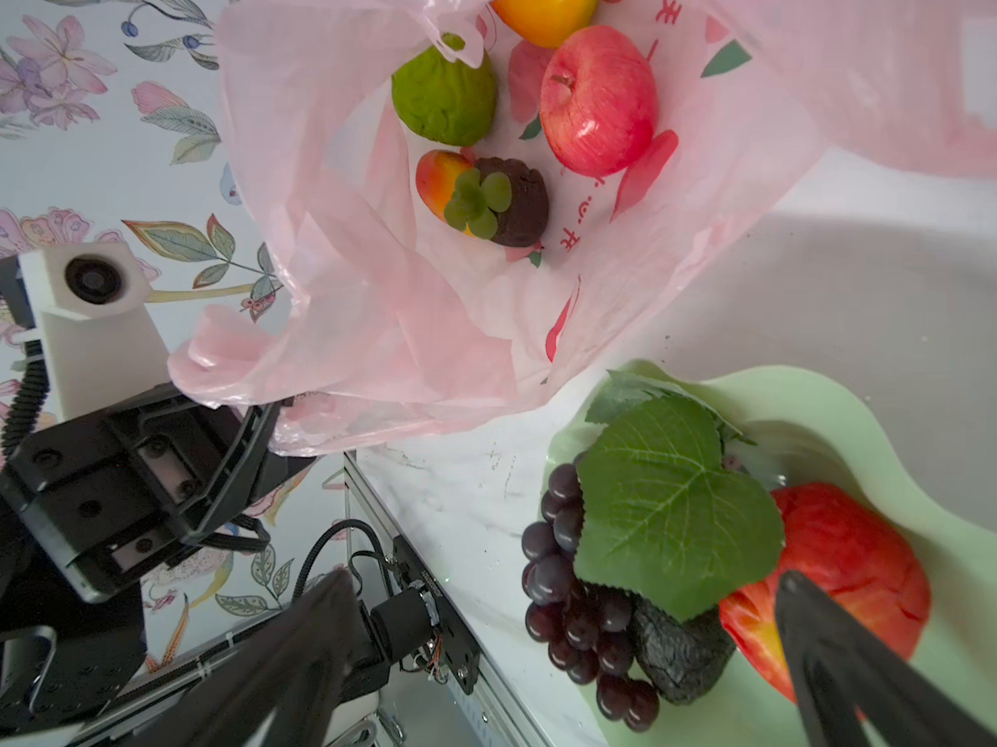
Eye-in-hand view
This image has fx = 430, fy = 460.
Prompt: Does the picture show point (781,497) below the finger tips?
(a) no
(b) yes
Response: a

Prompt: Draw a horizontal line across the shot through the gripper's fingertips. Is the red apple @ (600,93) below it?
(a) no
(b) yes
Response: a

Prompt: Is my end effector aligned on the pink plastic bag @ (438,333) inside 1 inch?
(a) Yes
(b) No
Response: b

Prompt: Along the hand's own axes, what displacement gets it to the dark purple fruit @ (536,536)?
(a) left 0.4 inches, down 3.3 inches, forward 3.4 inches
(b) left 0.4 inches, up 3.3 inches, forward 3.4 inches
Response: a

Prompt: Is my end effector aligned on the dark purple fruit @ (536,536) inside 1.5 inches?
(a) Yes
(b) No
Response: b

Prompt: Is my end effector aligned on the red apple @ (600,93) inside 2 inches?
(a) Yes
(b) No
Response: b

